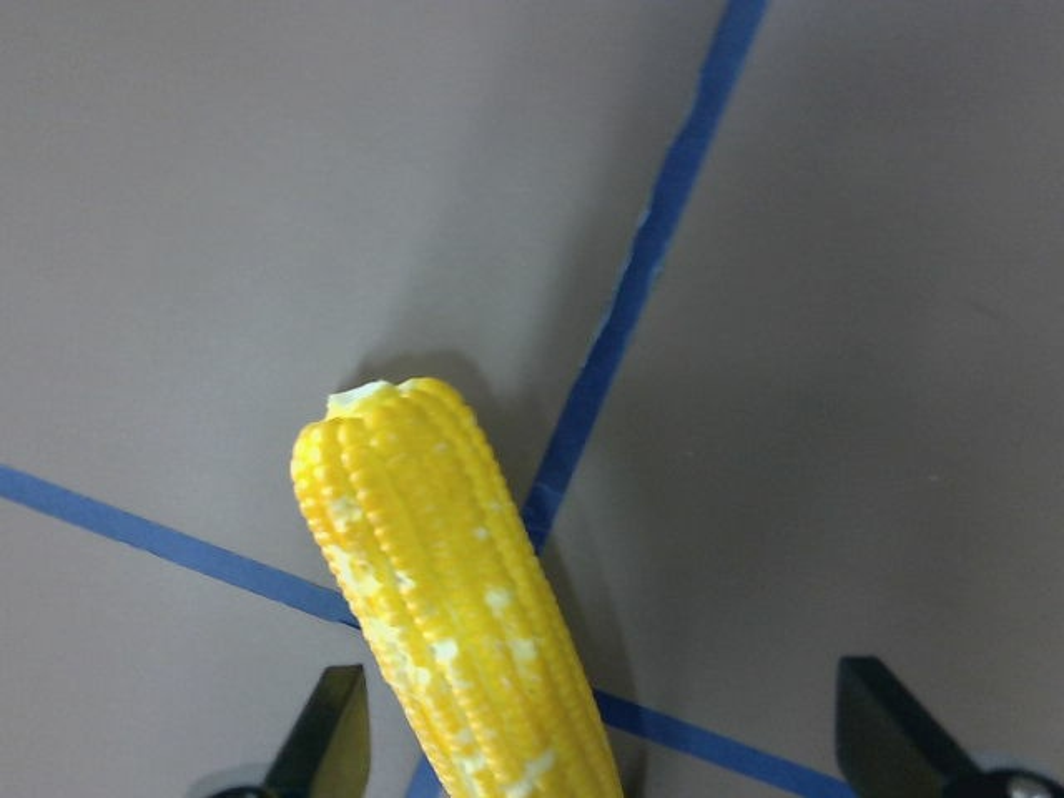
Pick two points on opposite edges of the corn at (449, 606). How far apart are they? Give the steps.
True size ≈ 4.7 cm
Edge pixels: (367, 642), (539, 568)
Size in the image = √((539 - 367)² + (642 - 568)²) = 187 px
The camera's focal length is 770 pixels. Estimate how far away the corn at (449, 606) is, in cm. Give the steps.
Distance from the camera = focal length · true size / size in the image = 770 · 4.7 / 187 = 19.4 cm
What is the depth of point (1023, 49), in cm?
20.3
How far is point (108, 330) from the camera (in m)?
0.219
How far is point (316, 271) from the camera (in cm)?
21.6
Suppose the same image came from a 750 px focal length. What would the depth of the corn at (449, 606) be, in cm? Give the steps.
Distance from the camera = focal length · true size / size in the image = 750 · 4.7 / 187 = 18.9 cm
